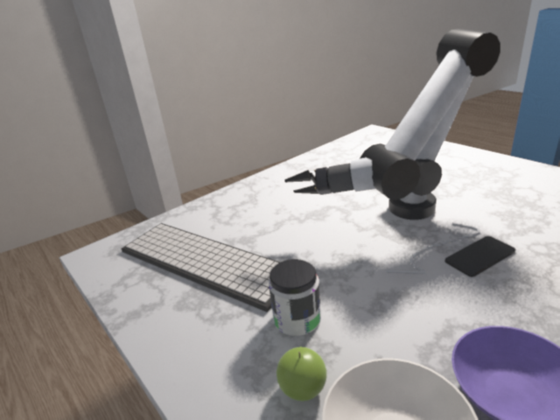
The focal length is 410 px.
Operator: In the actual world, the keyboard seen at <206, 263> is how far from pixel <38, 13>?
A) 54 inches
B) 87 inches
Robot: B) 87 inches
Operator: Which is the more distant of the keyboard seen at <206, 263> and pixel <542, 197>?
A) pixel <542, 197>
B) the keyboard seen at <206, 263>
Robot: A) pixel <542, 197>
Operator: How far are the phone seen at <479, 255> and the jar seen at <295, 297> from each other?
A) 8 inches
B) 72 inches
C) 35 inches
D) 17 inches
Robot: D) 17 inches
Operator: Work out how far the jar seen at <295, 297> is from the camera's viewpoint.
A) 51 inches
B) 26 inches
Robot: B) 26 inches
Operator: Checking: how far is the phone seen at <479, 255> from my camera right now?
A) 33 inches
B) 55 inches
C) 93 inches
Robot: A) 33 inches
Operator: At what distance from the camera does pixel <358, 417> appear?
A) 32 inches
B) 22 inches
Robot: B) 22 inches
